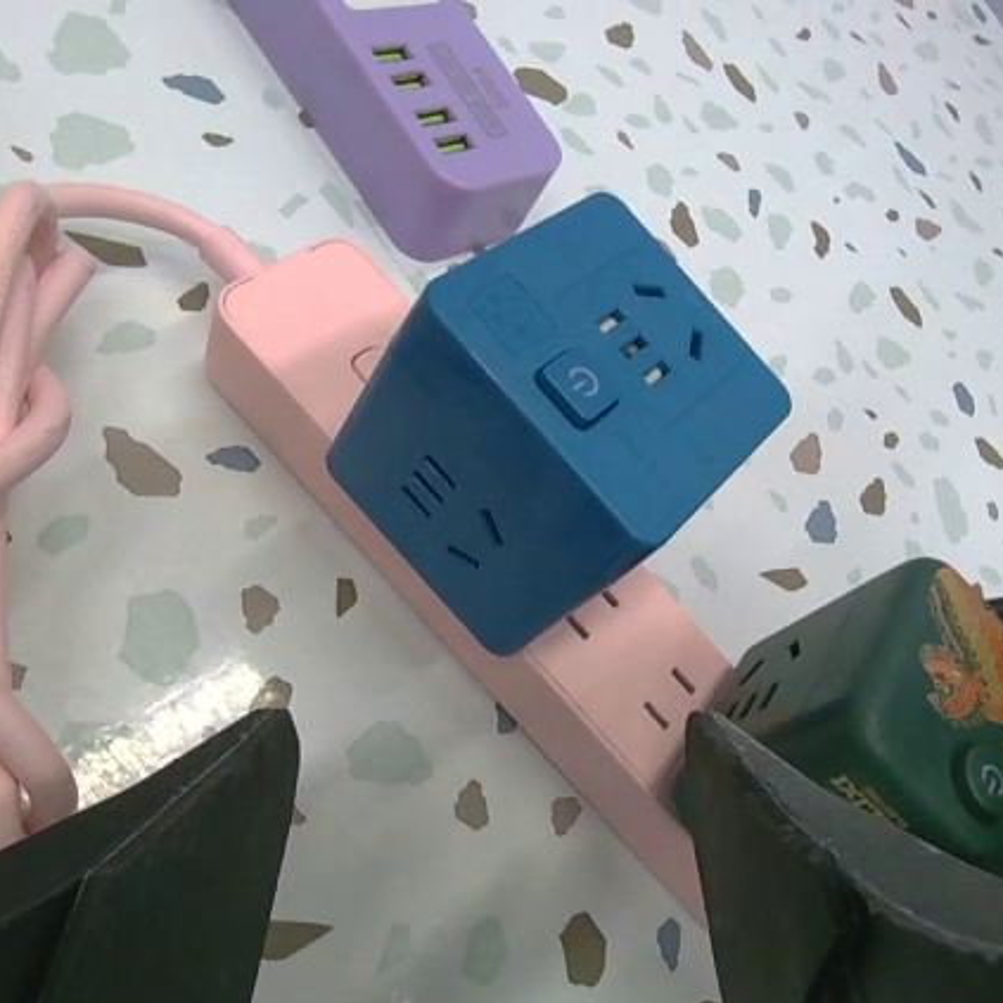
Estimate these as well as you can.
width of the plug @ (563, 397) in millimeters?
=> 57 millimetres
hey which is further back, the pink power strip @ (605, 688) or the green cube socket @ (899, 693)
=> the pink power strip
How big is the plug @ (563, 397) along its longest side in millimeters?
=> 81 millimetres
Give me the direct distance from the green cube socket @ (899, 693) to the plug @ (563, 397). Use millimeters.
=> 78 millimetres
